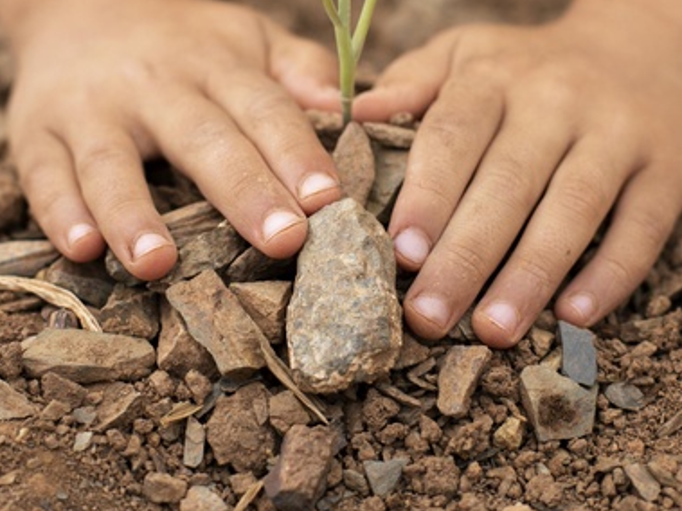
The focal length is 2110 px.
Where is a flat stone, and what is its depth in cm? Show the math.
Position in the image: (344, 301)
Opposite edges: (337, 391), (351, 200)
Apparent span = √((351 - 337)² + (391 - 200)²) = 192 px
Real span ≈ 4.7 cm
Distance from the camera = focal length × real span / apparent span = 2110 × 4.7 / 192 = 51.7 cm
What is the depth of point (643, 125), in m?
0.582
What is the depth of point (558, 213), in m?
0.553
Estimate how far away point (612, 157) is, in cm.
56.9
